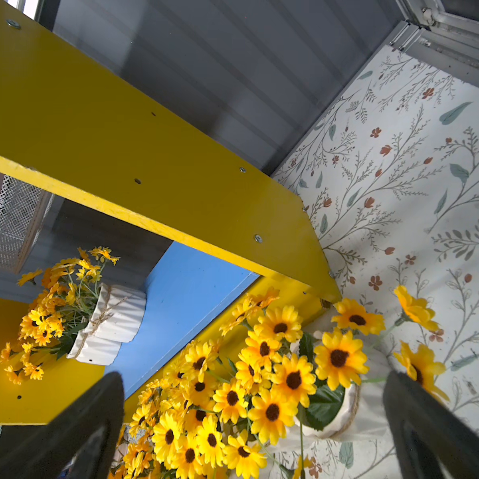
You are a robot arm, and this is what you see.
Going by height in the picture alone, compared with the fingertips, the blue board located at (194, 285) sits higher.
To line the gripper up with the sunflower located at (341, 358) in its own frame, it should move 0.055 m to the right and 0.066 m down.
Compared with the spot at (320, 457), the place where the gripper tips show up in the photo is higher.
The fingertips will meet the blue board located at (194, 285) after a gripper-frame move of 0.093 m to the left, 0.139 m down and 0.245 m forward.
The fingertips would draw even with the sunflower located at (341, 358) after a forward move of 0.069 m.
